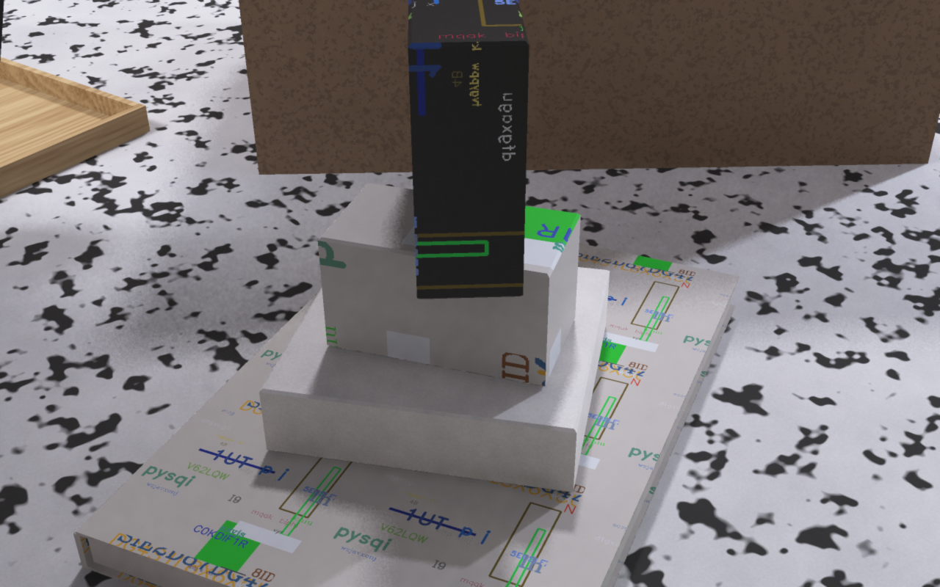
Query: Can you see whether the spot at pixel x=800, y=326 or the box at x=468, y=146 is farther from the camera?
a. the box at x=468, y=146
b. the spot at pixel x=800, y=326
Result: b
Query: Can you see whether the spot at pixel x=498, y=554 or the spot at pixel x=260, y=201 is farther from the camera?
a. the spot at pixel x=260, y=201
b. the spot at pixel x=498, y=554
Result: a
Query: Can you see whether the spot at pixel x=661, y=289 or the spot at pixel x=642, y=50 is farther from the camera?
a. the spot at pixel x=661, y=289
b. the spot at pixel x=642, y=50
Result: b
Query: Guess how far the spot at pixel x=616, y=254 is from the lens.
a. 5.1 centimetres
b. 41.7 centimetres
c. 10.3 centimetres
d. 20.7 centimetres
Result: b
Query: depth from camera for the spot at pixel x=82, y=254
a. 92.2 centimetres
b. 44.6 centimetres
Result: b
